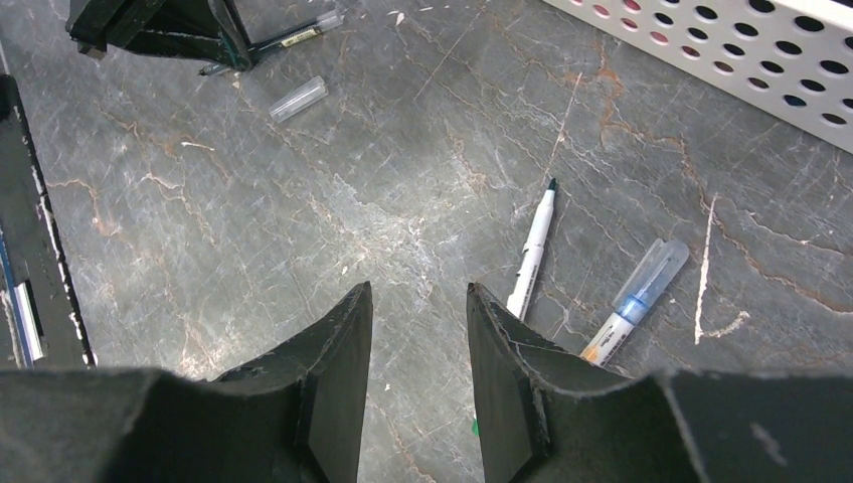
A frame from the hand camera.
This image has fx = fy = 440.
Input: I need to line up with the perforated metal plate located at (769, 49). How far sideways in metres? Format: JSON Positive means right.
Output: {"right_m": 0.126}
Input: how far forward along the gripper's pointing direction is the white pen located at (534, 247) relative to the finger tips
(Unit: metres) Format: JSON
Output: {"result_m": 0.055}
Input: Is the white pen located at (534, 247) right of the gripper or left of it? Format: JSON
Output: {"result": "right"}
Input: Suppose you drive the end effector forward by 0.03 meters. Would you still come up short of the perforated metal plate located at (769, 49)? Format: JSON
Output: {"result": true}
